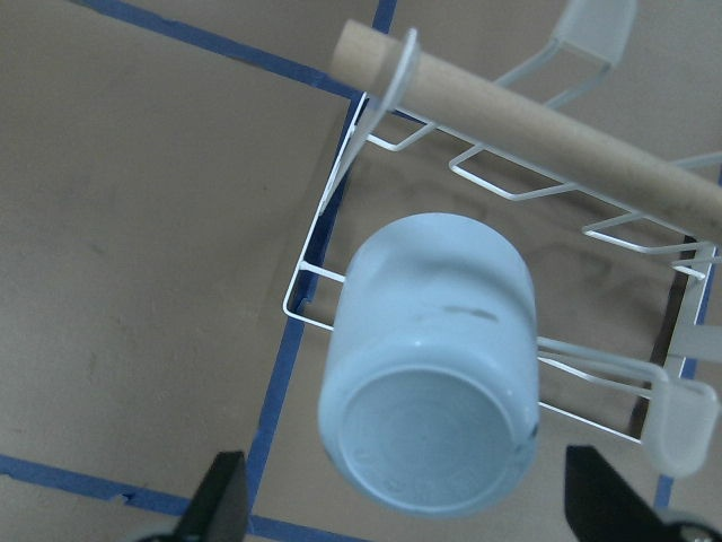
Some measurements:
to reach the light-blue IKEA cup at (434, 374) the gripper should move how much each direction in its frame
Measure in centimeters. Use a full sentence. The move that takes the tool tip to the light-blue IKEA cup at (434, 374), in its own frame, is 0.6 centimeters to the right, 3.6 centimeters up and 3.0 centimeters back.
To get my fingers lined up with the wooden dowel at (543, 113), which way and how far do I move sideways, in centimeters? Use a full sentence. In the left-right direction, the wooden dowel at (543, 113) is displaced from the claw by 2.9 centimeters to the right.
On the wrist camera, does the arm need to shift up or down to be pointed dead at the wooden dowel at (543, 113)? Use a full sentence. From the wrist cam's viewpoint, getting the tool on the wooden dowel at (543, 113) means going up.
